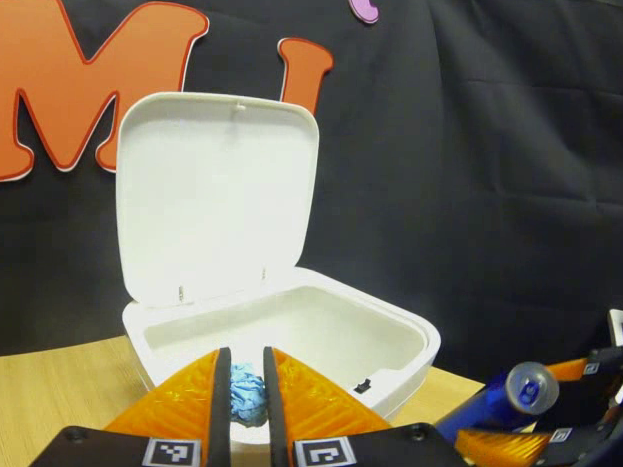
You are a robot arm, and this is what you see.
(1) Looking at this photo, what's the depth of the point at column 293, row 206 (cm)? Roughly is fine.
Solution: I'd say 32 cm.
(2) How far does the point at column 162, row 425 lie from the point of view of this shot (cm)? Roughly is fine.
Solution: About 8 cm.
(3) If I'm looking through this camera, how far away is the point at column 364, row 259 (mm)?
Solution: Looks like 795 mm.
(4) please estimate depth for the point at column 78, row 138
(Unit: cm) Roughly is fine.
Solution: Roughly 33 cm.
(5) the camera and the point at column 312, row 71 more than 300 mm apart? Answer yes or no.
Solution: yes
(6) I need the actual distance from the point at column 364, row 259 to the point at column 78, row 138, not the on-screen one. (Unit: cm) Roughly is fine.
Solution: Somewhere around 68 cm.
